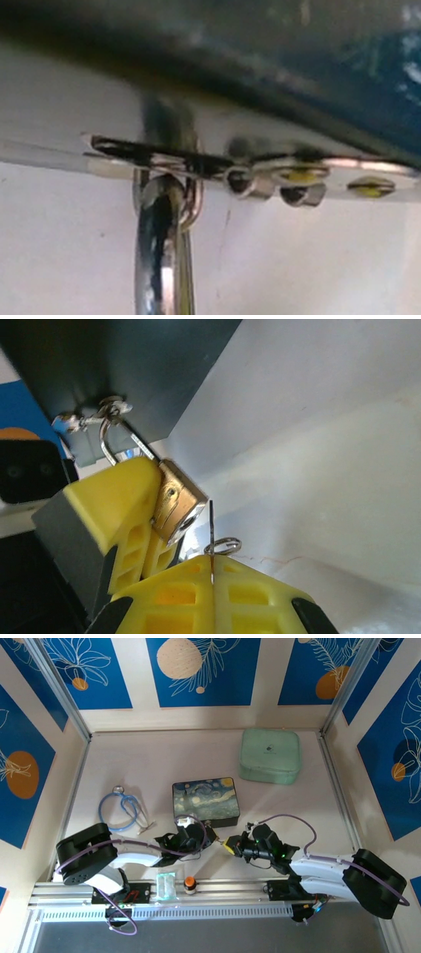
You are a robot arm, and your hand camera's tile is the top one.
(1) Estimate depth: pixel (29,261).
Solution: 12.3cm.
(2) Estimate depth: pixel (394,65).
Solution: 6.1cm.
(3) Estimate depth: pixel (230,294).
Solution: 18.3cm.
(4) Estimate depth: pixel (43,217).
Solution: 12.6cm.
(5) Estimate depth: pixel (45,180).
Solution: 12.6cm.
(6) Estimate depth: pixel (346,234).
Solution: 25.1cm.
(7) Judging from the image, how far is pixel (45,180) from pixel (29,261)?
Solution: 1.7cm.
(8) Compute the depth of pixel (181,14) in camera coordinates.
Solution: 3.9cm.
